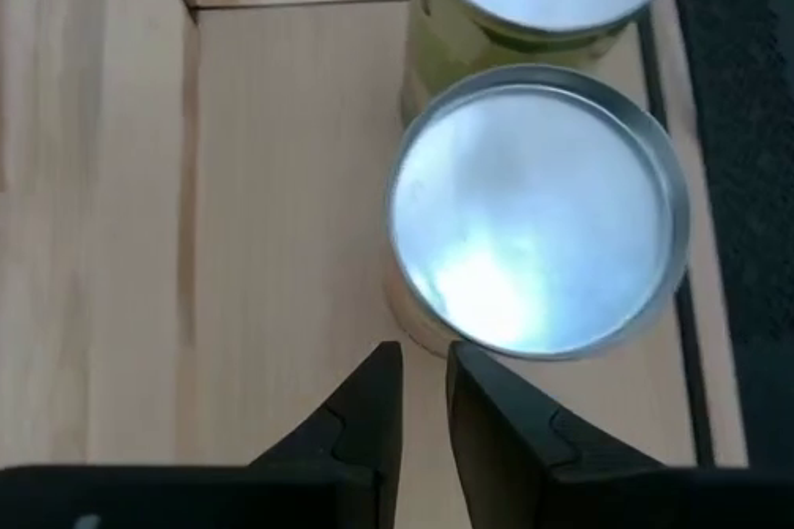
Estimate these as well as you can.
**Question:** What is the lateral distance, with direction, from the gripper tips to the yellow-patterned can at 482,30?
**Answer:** 16mm right.

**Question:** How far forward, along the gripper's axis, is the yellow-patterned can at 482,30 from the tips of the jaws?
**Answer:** 49mm.

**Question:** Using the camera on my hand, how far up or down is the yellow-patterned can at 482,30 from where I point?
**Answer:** 69mm up.

